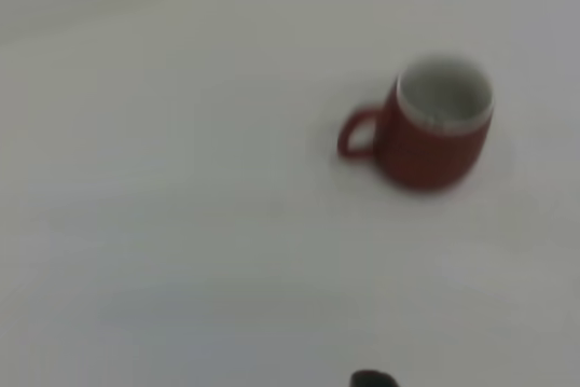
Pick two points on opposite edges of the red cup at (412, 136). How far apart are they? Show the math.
True size ≈ 11.1 cm
Edges: (392, 180), (450, 57)
Size in the image = √((450 - 392)² + (180 - 57)²) = 136 px
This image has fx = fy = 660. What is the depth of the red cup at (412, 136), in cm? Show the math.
Depth = focal length × true size / size in the image = 660 × 11.1 / 136 = 53.9 cm
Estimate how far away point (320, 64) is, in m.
0.656
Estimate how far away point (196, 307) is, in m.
0.547
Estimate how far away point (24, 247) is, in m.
0.572
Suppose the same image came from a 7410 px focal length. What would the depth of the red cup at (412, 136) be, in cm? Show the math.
Depth = focal length × true size / size in the image = 7410 × 11.1 / 136 = 604.8 cm
